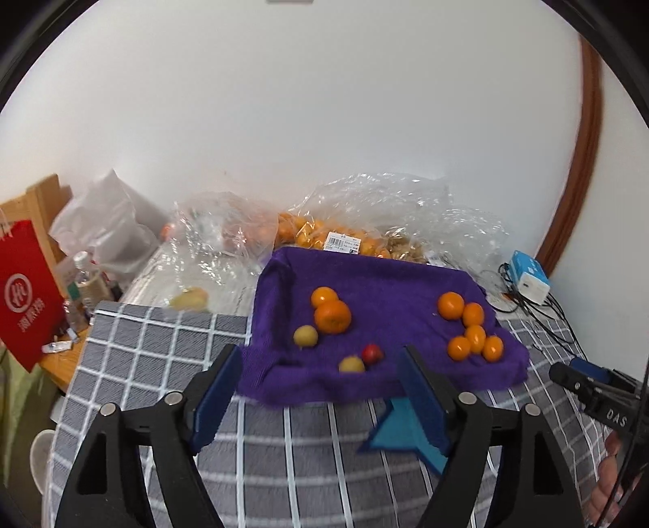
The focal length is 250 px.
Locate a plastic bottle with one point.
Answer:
(82, 267)

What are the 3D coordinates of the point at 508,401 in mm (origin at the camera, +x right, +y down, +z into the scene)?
(247, 157, 231)

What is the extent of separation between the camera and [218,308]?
295 millimetres

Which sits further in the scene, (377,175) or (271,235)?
(377,175)

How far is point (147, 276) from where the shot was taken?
31.7 cm

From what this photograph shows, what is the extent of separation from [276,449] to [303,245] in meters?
0.32

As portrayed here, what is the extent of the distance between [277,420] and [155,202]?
53.2 centimetres

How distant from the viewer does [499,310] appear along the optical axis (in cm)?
38.2

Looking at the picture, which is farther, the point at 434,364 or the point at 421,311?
the point at 421,311

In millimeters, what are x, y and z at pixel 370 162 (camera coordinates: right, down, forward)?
(95, -228, 433)

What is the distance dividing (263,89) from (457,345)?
0.51 m

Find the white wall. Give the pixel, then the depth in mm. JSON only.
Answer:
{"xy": [304, 101], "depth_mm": 362}

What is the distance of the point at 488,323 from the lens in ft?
1.02

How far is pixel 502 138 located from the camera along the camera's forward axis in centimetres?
37.2

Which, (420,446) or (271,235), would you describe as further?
(271,235)

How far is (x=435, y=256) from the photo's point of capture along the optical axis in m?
0.41

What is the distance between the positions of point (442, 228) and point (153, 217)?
2.096ft

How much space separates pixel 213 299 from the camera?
30.4cm

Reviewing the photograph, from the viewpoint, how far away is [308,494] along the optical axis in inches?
5.84
